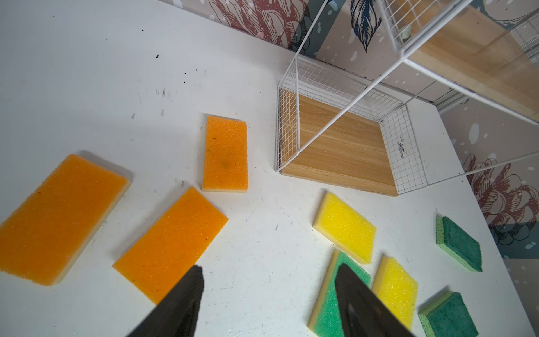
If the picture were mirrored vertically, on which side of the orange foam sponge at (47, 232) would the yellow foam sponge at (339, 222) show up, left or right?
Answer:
Right
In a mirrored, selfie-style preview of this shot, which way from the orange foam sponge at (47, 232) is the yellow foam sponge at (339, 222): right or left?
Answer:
Left
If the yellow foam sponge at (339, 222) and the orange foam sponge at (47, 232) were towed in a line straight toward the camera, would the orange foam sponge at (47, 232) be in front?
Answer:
Yes
